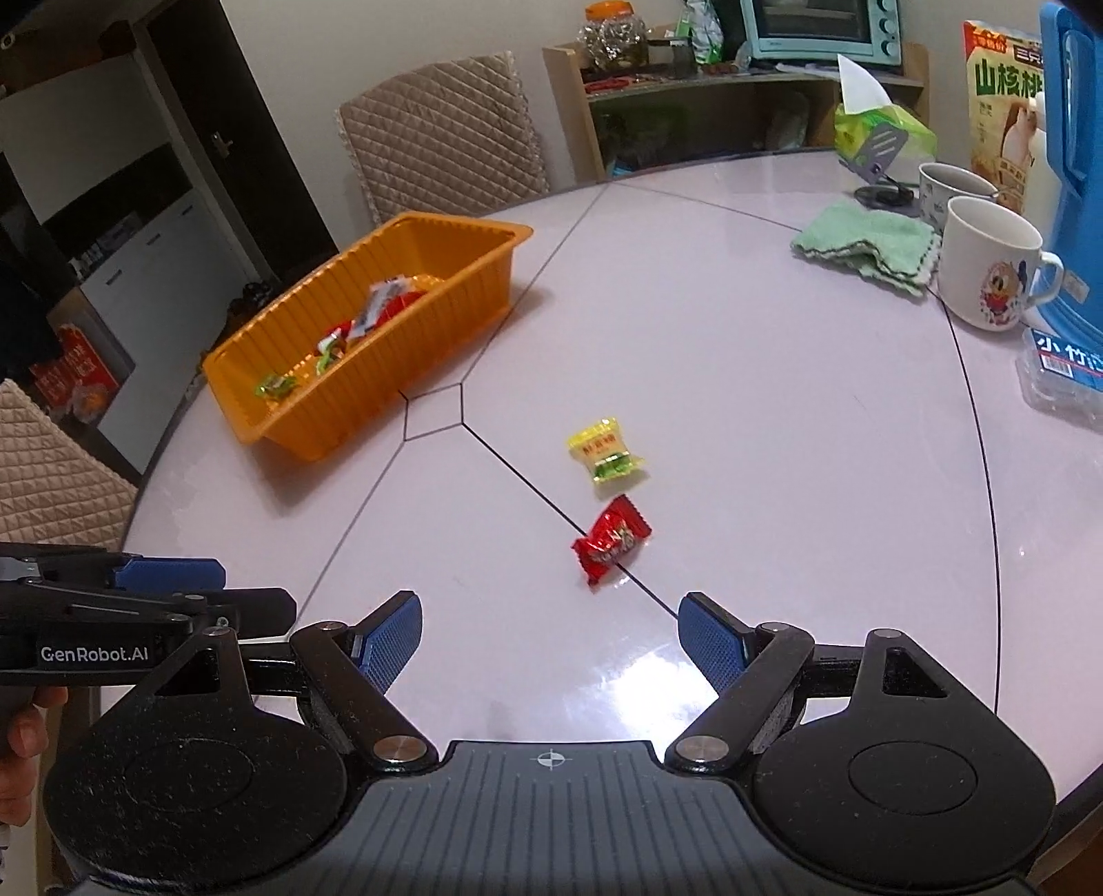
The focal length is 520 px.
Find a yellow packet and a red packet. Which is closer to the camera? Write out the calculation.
Yellow packet: pixel (607, 455), depth: about 28.3 cm
Red packet: pixel (612, 540), depth: about 24.2 cm
Comparison: 24.2 < 28.3
Closer to the camera: red packet
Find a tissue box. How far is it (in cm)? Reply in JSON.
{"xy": [854, 124], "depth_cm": 44.3}
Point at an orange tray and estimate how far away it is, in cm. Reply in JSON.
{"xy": [442, 324], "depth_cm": 38.1}
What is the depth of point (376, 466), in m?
0.347
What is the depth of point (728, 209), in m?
0.466
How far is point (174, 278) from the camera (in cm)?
198.1
